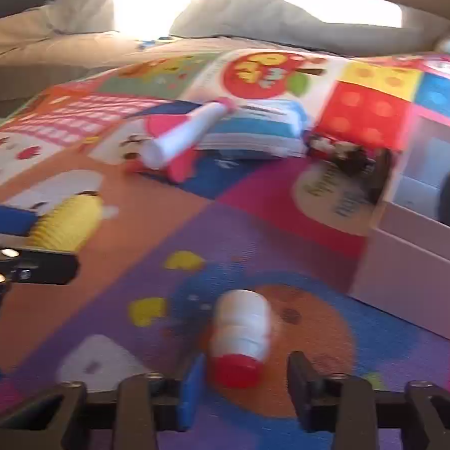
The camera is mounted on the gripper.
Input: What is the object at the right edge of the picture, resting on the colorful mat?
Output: A pale pinkish-grey box
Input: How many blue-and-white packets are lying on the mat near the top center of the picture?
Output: There is one blue-and-white packet.
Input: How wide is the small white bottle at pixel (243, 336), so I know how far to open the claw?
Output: 2.8cm
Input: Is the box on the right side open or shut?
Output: The box is open.
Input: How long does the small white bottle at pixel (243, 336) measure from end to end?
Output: 4.8cm
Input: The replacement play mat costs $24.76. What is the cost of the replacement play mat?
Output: $24.76
